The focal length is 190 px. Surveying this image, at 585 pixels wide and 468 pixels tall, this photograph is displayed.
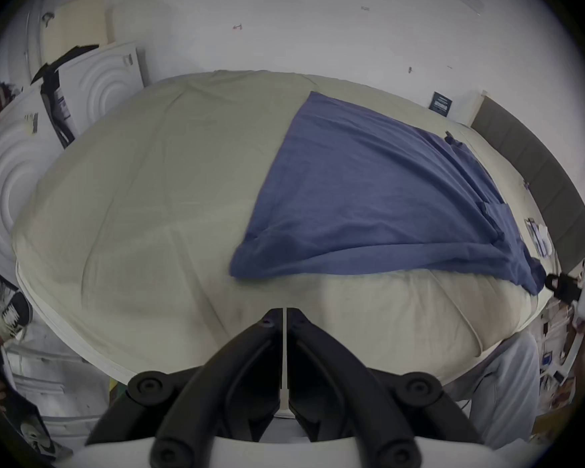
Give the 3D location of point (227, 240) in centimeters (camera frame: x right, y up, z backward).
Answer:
(-6.1, -0.6, -17.2)

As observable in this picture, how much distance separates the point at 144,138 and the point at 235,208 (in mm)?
294

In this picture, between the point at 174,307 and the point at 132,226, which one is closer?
the point at 174,307

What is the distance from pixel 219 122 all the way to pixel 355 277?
0.349 metres

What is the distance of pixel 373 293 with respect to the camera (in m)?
0.159

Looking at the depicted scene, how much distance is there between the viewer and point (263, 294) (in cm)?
14.9

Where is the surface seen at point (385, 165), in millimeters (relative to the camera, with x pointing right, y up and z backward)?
(153, 111, -274)

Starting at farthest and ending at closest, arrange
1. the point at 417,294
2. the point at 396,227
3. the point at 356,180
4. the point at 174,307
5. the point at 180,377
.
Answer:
the point at 356,180
the point at 396,227
the point at 417,294
the point at 174,307
the point at 180,377

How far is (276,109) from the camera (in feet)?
1.155

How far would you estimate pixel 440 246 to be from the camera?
0.624 ft

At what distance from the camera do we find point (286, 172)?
0.763 ft

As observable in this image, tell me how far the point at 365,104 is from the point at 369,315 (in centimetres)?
57.7

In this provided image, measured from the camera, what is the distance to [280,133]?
0.289m

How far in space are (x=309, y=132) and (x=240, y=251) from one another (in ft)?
0.809

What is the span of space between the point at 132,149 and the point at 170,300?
1.032 ft

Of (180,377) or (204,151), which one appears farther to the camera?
(204,151)

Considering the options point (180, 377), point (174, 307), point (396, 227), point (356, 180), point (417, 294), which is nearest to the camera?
point (180, 377)

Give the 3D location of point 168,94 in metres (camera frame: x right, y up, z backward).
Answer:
(-0.411, 0.465, -0.427)

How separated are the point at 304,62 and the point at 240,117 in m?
0.805

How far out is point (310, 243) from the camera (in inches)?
7.01

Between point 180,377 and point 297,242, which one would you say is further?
point 297,242

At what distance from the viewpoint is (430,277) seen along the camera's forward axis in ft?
0.568

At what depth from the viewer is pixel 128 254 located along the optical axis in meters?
0.148
